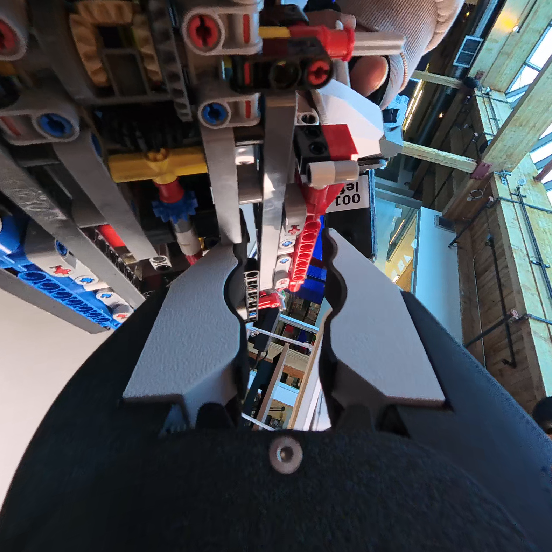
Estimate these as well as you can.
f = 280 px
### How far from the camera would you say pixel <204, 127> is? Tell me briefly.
Looks like 71mm.

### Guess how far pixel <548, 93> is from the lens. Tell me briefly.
Somewhere near 3945mm.

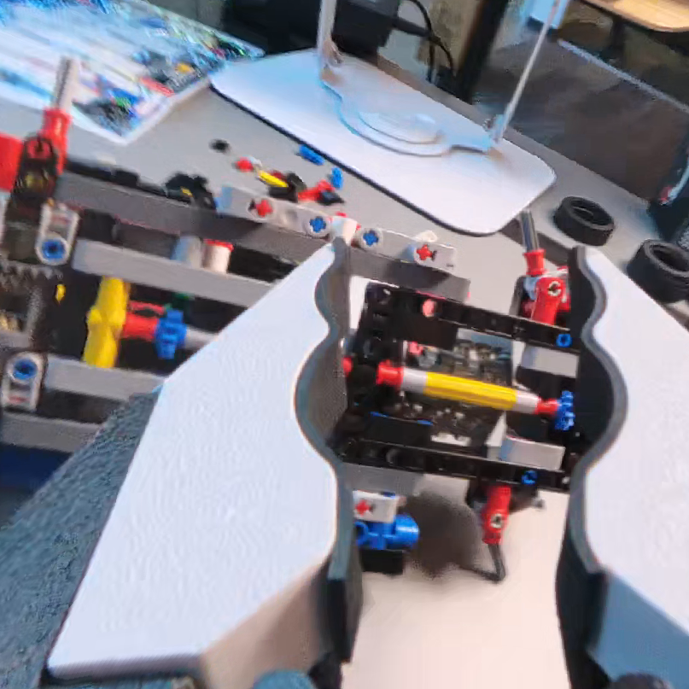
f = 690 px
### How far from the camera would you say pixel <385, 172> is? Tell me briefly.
Looks like 441mm.

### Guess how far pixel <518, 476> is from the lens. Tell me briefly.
Somewhere near 226mm.

